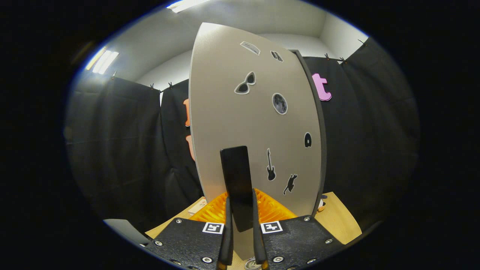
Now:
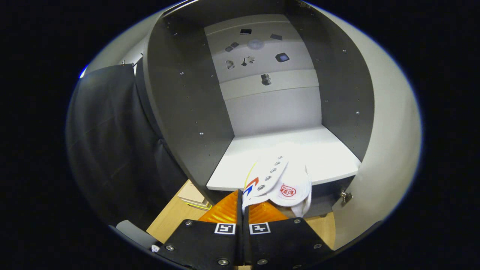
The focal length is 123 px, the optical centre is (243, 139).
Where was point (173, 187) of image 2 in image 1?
[174, 208]
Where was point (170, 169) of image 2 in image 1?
[176, 195]
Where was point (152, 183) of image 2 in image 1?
[157, 202]
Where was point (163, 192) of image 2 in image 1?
[164, 212]
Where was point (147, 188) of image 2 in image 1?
[151, 205]
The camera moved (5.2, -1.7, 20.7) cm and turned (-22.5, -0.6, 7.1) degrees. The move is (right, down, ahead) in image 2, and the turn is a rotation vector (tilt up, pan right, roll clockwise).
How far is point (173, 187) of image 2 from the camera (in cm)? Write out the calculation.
Match in image 1: (174, 208)
Lens distortion: too large to triangulate
Depth ≈ 82.4 cm
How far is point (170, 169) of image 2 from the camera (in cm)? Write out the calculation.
Match in image 1: (176, 195)
Lens distortion: too large to triangulate
Depth ≈ 84.0 cm
